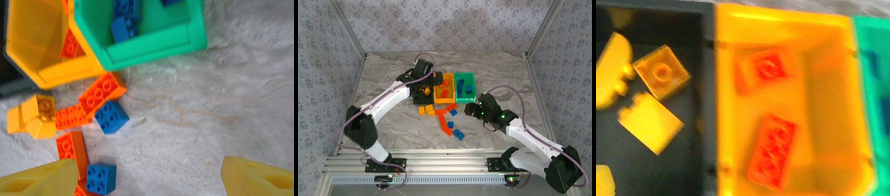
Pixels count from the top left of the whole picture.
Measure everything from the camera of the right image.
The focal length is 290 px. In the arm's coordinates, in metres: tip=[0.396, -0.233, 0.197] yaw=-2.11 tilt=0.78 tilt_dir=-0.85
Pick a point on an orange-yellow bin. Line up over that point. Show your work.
Orange-yellow bin: at (725, 118)
Going straight down, the gripper lands at: (710, 170)
Gap right in the picture ≈ 0.009 m
Gap up in the picture ≈ 0.036 m
Picture right, in the arm's axes = (cos(yaw), sin(yaw)) = (cos(-2.11), sin(-2.11)) = (-0.513, -0.858)
Picture up, in the arm's axes = (-sin(yaw), cos(yaw)) = (0.858, -0.513)
Move = gap right × picture right + gap up × picture up = 0.009 × (-0.513, -0.858) + 0.036 × (0.858, -0.513) = (0.026, -0.026) m
New position = tip + move = (0.396, -0.233) + (0.026, -0.026) = (0.422, -0.259) m
Distance to move = √(0.026² + (-0.026)²) = 0.037 m
Lined up to begin with (within 0.02 m)? 0.037 ≥ 0.02, so no
